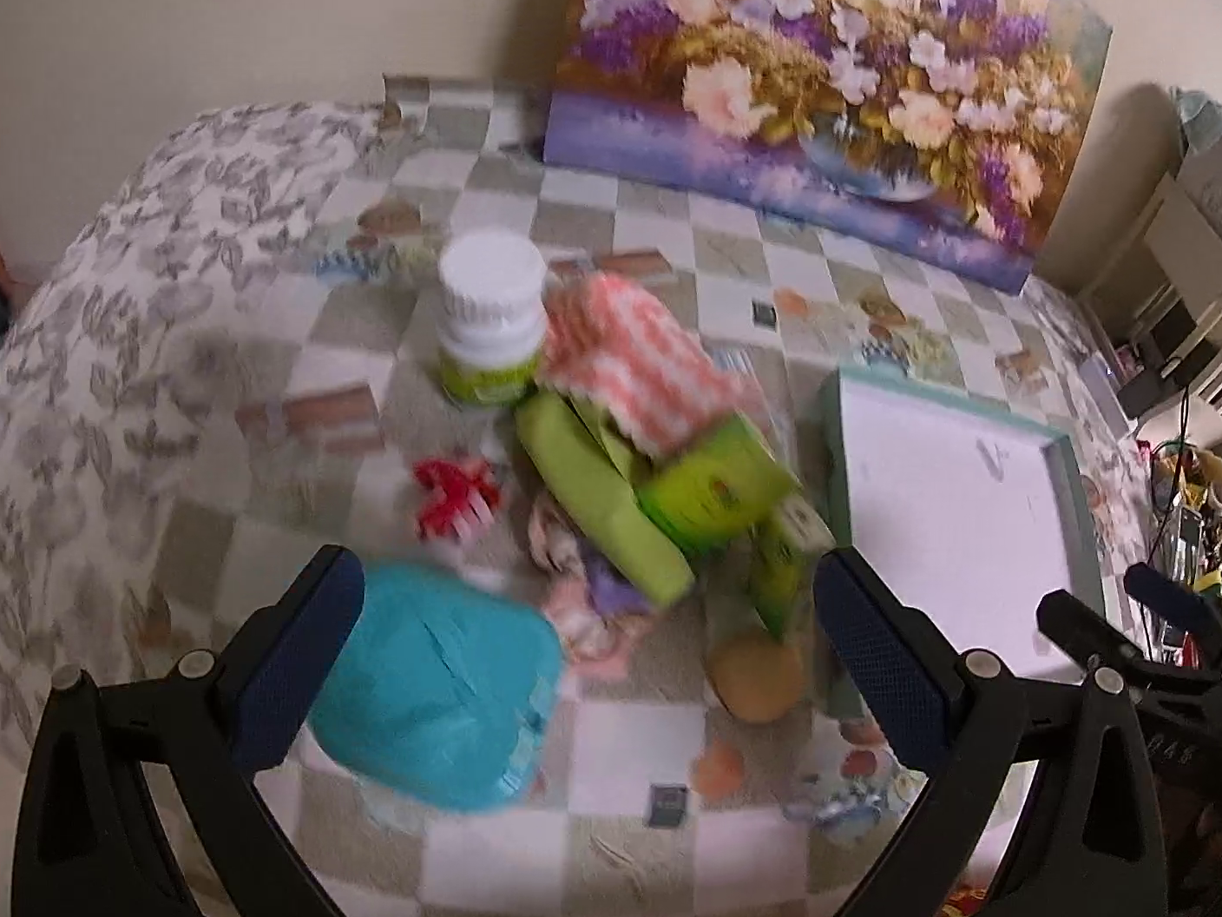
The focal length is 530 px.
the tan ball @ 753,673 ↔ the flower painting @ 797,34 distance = 49 centimetres
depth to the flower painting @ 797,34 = 37 centimetres
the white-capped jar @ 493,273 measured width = 5 centimetres
